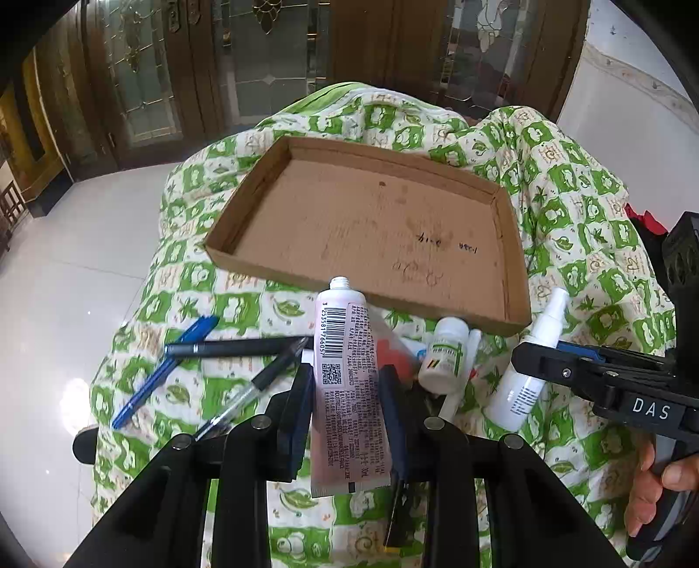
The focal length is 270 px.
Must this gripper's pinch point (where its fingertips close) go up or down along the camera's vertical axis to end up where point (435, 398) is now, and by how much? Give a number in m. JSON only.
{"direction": "down", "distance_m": 0.045}

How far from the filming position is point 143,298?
25.1 centimetres

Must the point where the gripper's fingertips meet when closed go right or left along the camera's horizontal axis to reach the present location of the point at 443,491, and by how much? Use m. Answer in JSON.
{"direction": "right", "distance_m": 0.024}

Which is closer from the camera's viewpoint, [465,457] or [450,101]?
[465,457]

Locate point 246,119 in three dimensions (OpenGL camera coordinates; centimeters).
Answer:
(-47.8, 87.0, -100.6)

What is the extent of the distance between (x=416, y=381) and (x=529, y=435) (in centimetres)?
12.3

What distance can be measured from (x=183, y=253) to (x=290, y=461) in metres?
0.270

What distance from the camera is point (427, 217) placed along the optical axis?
11.51 inches

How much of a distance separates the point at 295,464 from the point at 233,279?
203mm

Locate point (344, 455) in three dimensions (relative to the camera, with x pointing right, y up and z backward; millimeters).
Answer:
(-1, -67, -103)

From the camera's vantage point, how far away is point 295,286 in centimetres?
23.3

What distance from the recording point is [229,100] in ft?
2.984

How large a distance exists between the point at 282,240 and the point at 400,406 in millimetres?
216

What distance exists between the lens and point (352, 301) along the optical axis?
5.00 inches

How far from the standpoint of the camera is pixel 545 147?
227 mm

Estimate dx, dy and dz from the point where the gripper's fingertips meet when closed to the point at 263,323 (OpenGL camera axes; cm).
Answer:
(-6.9, 1.6, -8.6)

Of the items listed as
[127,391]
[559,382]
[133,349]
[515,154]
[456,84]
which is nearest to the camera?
[559,382]

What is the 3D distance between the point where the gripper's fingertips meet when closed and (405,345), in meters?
0.092

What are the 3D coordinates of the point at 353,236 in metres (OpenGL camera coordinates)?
(0.008, 0.066, -0.269)

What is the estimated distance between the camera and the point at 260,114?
0.989 meters

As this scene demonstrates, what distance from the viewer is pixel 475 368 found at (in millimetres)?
220

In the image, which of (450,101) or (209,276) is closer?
(209,276)

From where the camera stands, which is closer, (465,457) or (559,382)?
(465,457)

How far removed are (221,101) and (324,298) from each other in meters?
1.353

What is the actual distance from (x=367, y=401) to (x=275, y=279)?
0.146 meters

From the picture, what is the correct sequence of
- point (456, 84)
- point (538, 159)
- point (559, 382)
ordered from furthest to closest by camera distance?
1. point (456, 84)
2. point (538, 159)
3. point (559, 382)

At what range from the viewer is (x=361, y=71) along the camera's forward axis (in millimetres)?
762
